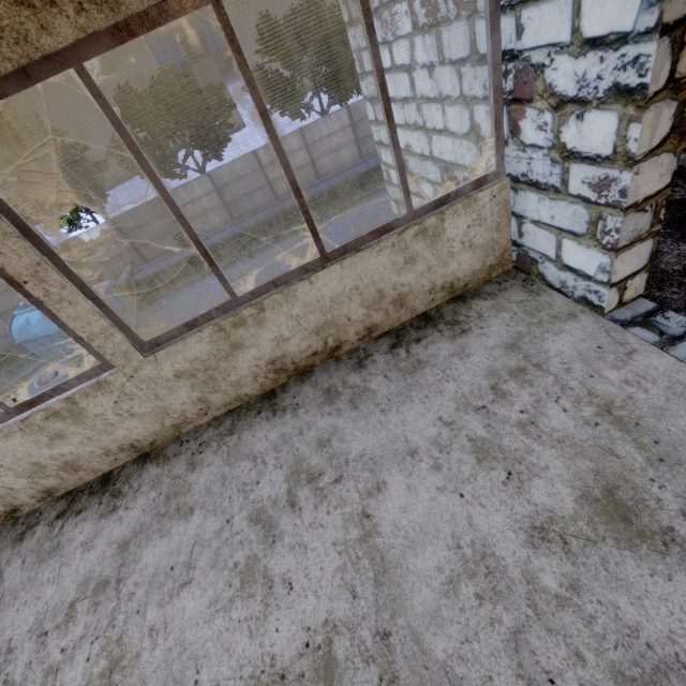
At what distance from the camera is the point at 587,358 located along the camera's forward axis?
2.19 meters

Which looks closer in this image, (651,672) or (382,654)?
(651,672)

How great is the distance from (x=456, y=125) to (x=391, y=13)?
1167mm

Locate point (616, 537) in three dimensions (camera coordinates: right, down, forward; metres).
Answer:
(1.22, 0.86, 1.52)

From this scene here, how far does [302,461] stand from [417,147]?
3.34 meters

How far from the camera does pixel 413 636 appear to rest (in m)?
1.52

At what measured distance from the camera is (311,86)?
7538 cm

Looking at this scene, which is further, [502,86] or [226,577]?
[502,86]

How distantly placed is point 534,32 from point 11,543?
502 centimetres

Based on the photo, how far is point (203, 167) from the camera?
77.6 ft

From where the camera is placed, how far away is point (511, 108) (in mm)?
2256

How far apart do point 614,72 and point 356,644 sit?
9.53ft

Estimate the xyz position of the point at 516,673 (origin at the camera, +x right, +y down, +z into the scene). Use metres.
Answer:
(0.67, 1.29, 1.34)

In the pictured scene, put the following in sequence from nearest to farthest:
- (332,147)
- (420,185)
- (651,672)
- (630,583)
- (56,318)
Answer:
(651,672) → (630,583) → (56,318) → (420,185) → (332,147)

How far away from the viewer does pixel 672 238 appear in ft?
8.71

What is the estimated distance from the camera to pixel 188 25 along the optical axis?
5731 cm

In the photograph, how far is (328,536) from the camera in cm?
194

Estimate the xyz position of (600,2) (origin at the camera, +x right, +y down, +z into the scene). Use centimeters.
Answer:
(115, -152, 153)

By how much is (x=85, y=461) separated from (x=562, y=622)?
11.0 feet

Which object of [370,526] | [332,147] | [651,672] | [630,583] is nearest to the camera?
[651,672]

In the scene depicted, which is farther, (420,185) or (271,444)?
(420,185)

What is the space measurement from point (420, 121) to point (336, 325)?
7.34 feet

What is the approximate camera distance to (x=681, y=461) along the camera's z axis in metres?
1.64
